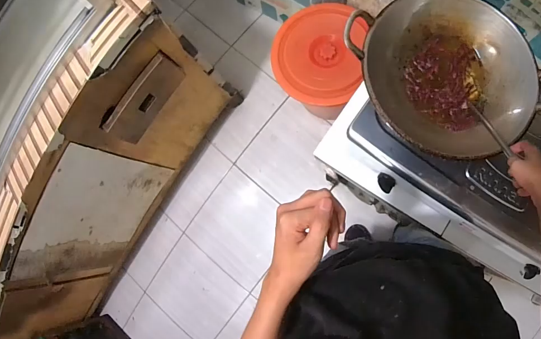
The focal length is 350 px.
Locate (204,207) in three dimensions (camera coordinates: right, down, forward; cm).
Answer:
(-31.4, 17.9, 159.6)

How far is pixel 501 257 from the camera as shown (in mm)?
760

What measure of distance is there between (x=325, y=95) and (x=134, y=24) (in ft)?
2.17

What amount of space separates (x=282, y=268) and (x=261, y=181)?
1182mm

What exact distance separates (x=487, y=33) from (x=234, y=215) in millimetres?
1250

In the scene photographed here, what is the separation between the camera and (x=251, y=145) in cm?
156.8

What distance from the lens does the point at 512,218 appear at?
64.9 cm

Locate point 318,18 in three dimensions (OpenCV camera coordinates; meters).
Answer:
(0.155, -0.542, 1.155)

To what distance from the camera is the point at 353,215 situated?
1.40 metres

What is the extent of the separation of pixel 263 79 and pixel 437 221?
1.07 metres

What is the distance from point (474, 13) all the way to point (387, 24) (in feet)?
0.72

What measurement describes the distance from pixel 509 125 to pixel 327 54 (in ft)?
2.31

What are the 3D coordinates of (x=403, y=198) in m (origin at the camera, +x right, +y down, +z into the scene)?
(0.330, 0.076, 0.814)

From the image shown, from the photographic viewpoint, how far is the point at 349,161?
2.836ft

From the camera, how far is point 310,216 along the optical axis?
14.04 inches

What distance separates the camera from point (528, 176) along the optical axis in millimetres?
389

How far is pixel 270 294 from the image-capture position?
383 millimetres

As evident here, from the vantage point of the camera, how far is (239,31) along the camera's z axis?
5.491 ft
